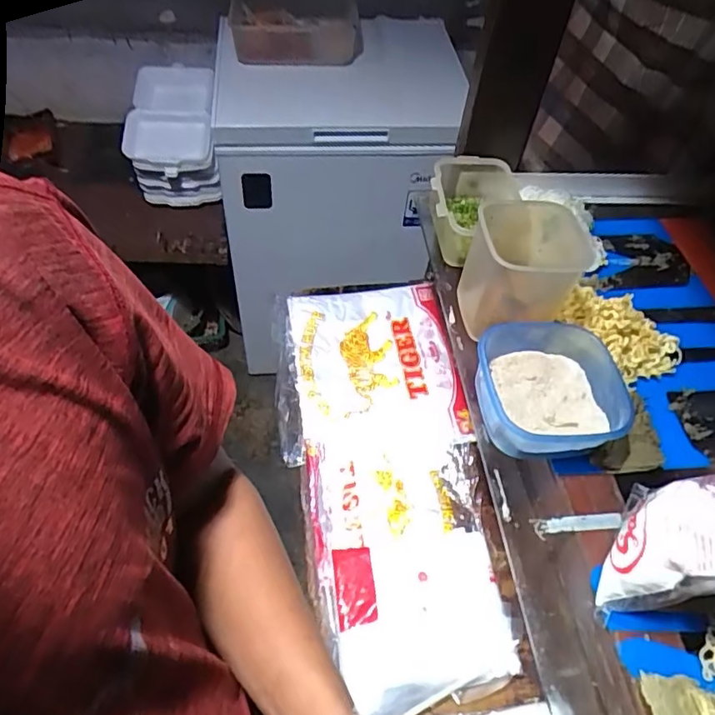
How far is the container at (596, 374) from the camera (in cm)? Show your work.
Endpoints: (476, 394), (629, 394)
True span ≈ 13.8 cm
Span in pixels = 629 − 476 = 153 px
Focal length ≈ 570 px
Depth = focal length × true span ÷ span in pixels = 570 × 13.8 ÷ 153 = 51.4 cm
